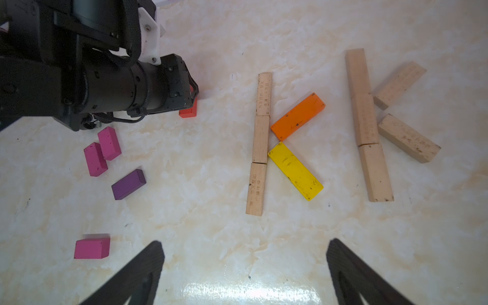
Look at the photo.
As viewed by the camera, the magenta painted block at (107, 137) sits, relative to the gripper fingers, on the left.
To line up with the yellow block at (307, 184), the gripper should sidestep right.
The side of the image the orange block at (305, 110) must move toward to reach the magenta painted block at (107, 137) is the left.
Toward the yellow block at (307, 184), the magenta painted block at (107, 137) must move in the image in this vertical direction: down.
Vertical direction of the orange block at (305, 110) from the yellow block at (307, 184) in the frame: up
